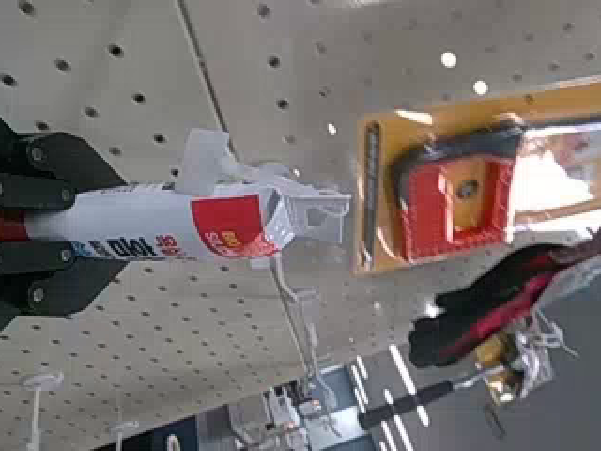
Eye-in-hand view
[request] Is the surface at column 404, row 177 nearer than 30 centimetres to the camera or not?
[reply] yes
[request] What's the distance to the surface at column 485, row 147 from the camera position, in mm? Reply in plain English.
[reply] The camera sees the surface at column 485, row 147 at a depth of 217 millimetres.
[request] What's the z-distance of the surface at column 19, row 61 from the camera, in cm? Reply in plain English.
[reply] Seen from the camera, the surface at column 19, row 61 lies at a depth of 20.8 centimetres.
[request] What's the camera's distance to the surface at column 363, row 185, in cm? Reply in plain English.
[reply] The distance between the lens and the surface at column 363, row 185 is 22.9 centimetres.
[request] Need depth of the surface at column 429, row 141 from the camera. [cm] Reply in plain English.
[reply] The z-distance from the camera to the surface at column 429, row 141 is 21.8 centimetres.
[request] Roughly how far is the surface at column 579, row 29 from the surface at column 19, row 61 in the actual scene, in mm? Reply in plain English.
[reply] The surface at column 579, row 29 and the surface at column 19, row 61 sit about 351 millimetres from each other.
